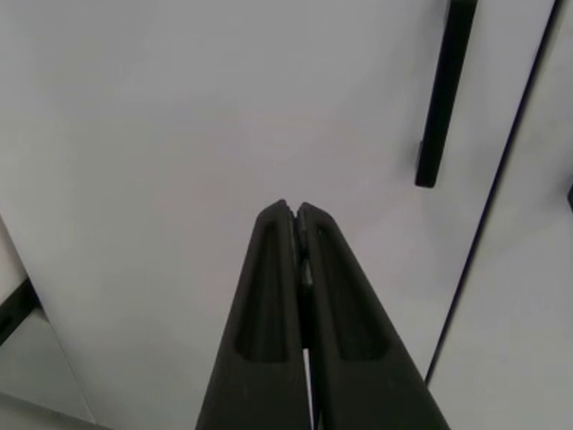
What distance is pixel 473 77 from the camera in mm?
218

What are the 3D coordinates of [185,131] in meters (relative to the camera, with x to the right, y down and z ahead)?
(-0.059, -0.049, 0.277)

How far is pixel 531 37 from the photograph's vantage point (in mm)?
203

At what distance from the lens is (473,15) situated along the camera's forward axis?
7.65 inches

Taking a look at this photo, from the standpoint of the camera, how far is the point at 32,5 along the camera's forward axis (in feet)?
0.846

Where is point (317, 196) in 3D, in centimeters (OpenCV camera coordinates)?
(1.8, -1.1, 27.7)

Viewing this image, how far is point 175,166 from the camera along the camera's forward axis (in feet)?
0.967

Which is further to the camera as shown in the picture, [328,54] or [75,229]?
[75,229]

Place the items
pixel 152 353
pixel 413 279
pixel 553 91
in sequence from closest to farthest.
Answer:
1. pixel 553 91
2. pixel 413 279
3. pixel 152 353

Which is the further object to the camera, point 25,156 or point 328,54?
point 25,156

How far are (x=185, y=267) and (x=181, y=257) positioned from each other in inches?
0.40

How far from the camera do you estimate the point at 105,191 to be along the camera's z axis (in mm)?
327

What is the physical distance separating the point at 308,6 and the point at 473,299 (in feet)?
0.631

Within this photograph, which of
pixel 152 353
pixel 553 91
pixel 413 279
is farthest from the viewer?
pixel 152 353

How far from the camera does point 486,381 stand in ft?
1.075

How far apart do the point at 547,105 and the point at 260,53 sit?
134 mm

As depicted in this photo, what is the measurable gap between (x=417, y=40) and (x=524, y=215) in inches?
4.15

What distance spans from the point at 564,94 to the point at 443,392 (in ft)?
0.759

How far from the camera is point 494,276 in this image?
27.4cm

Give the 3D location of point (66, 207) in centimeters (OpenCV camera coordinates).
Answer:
(-16.7, -0.5, 35.0)

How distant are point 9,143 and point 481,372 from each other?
1.201ft

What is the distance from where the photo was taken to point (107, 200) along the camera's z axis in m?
0.332

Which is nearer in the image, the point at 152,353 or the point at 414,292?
the point at 414,292
